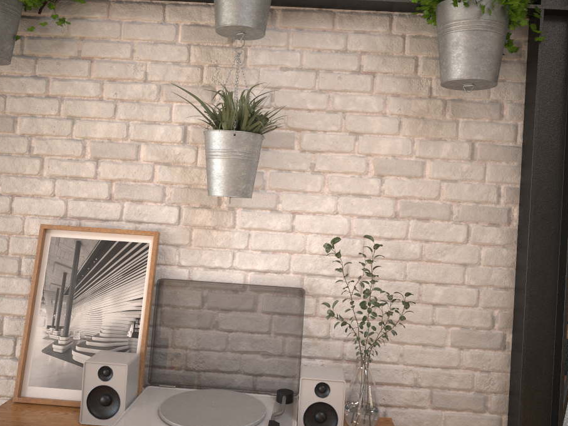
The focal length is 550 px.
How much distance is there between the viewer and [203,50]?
193 cm

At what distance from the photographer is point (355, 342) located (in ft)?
5.82

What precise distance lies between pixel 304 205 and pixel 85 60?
0.93 meters

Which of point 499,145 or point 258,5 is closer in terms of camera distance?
point 258,5

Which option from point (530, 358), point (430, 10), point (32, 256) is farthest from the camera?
point (32, 256)

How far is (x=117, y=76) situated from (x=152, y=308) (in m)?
0.83

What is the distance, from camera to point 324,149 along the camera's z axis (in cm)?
192

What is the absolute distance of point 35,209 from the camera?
198 centimetres

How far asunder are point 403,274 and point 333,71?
2.45ft

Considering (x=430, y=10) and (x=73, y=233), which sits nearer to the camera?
(x=430, y=10)

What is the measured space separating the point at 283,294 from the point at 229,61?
832mm

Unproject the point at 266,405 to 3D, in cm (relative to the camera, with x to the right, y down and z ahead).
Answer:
(-5, 61, 179)

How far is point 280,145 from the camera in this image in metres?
1.92

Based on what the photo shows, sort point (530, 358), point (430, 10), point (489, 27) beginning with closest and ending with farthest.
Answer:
point (489, 27) < point (430, 10) < point (530, 358)

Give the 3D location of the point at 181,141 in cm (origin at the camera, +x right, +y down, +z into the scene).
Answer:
(-36, -25, 194)

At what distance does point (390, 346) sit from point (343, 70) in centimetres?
97

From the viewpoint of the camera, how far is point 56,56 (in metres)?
1.96

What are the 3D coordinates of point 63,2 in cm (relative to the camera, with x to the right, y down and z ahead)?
(-79, -75, 195)

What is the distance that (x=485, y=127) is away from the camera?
1.89 meters

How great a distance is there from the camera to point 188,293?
1.94 m

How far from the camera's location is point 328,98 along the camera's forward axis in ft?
6.28

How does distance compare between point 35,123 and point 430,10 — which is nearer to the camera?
point 430,10

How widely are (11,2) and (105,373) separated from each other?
47.4 inches
